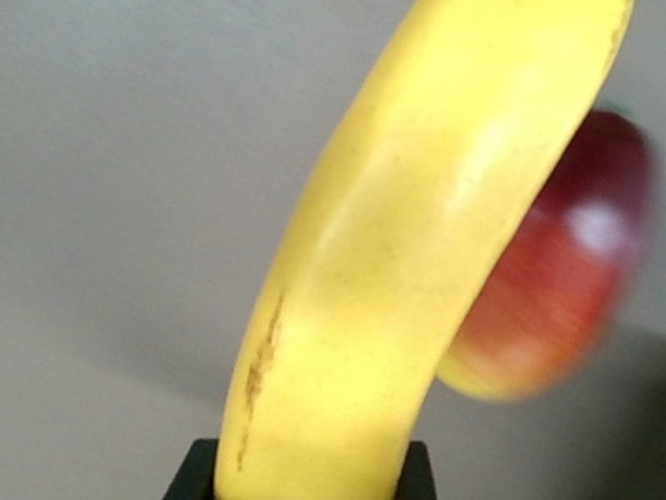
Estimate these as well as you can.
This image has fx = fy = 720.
The surface at <415, 37> appears at a camera distance of 123 millimeters.
The Euclidean distance from the surface at <15, 213> to the surface at <415, 37> measures 260 millimeters.
The distance from the camera to the surface at <211, 52> is 302 millimeters.
The surface at <128, 365> lies at roughly 338 millimeters from the camera.
